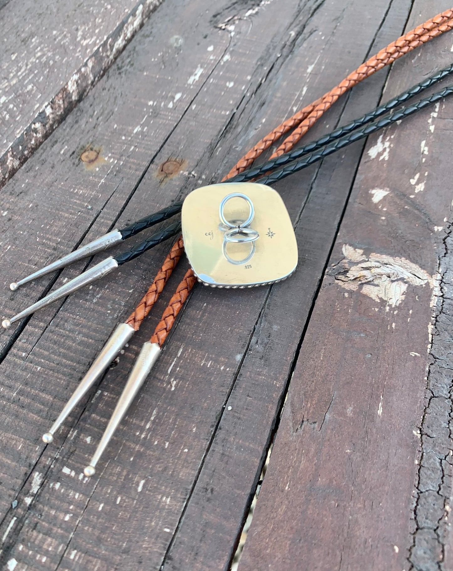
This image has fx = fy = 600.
I'd like to know the distance between the black braided leather cord at pixel (149, 243) and the silver oval loop at pixel (241, 235).
The direct distance between the black braided leather cord at pixel (149, 243) and the silver oval loop at pixel (241, 235) works out to 0.038 meters.
Give me the depth of the spot at pixel (313, 130).
The camera sees the spot at pixel (313, 130) at a depth of 0.295 meters.
What's the as-the-crow-flies distance from the tan braided leather cord at pixel (156, 285) to the spot at pixel (307, 181)?
The segment joining the tan braided leather cord at pixel (156, 285) and the spot at pixel (307, 181) has a length of 0.089 meters.
The spot at pixel (307, 181) is it farther from camera than the tan braided leather cord at pixel (156, 285)?
yes
depth of the silver oval loop at pixel (241, 235)
The distance from the camera to the silver oval loop at pixel (241, 235) is 0.245 meters.
How far is the spot at pixel (238, 373) from the spot at pixel (313, 130)?
The distance separating the spot at pixel (238, 373) and the spot at pixel (313, 130) is roughly 0.133 meters.
Camera-to-black braided leather cord at pixel (149, 243) range?
Relative to the camera, the black braided leather cord at pixel (149, 243) sits at a depth of 0.246 meters.
